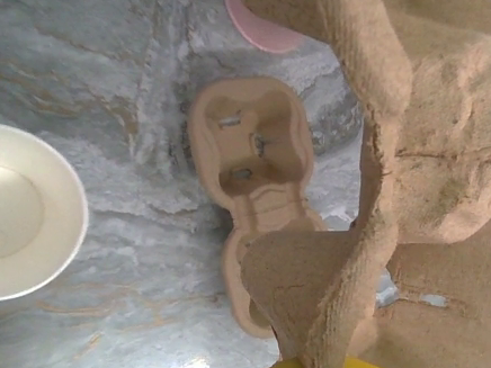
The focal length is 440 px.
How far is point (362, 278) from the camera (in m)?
0.063
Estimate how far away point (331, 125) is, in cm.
46.0
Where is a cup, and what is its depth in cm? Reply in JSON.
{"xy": [15, 198], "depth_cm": 29.1}
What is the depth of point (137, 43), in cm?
34.3
